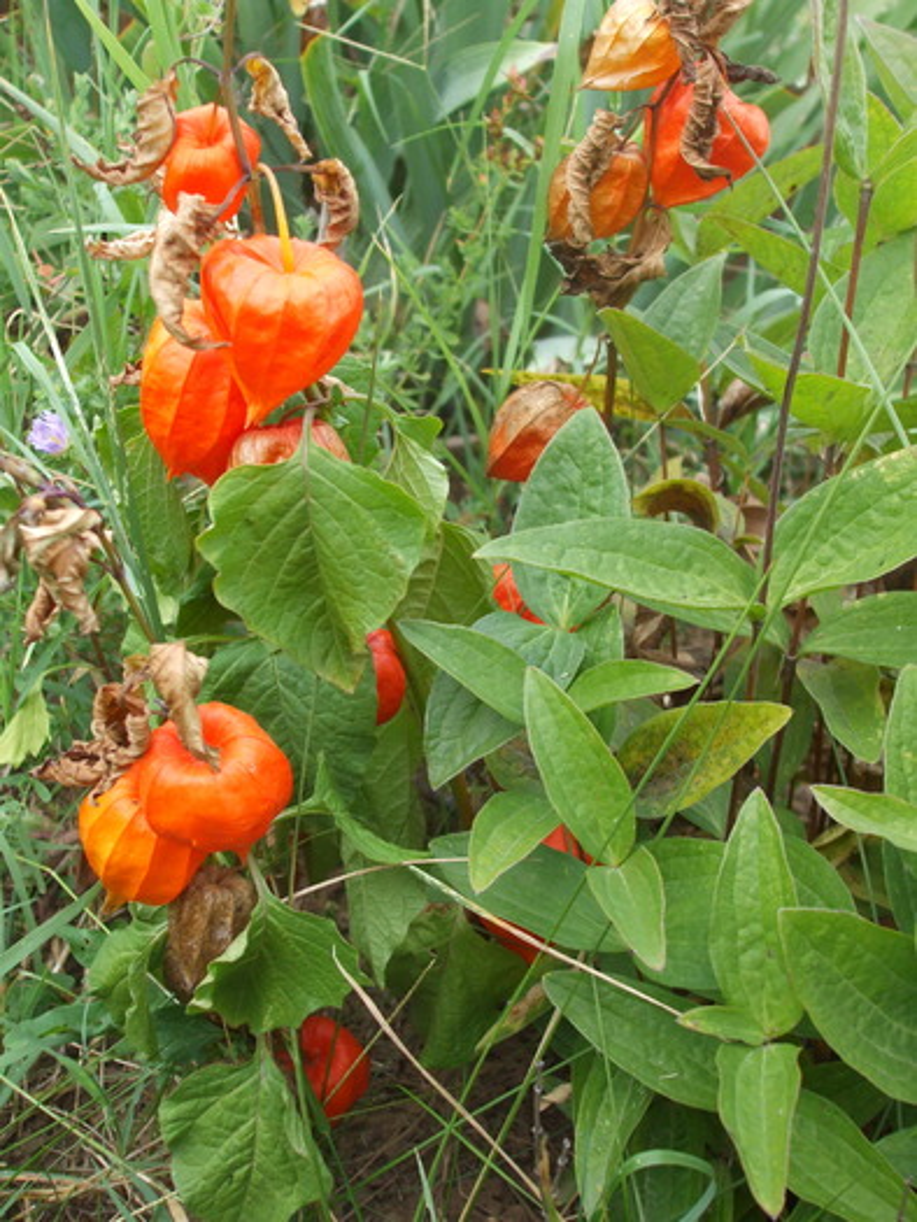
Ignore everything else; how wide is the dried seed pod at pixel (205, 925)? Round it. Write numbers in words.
two centimetres
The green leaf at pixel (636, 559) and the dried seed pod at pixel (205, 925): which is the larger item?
the green leaf
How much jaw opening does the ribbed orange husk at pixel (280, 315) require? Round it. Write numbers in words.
five centimetres
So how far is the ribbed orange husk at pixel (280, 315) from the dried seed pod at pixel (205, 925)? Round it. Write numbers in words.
twenty centimetres
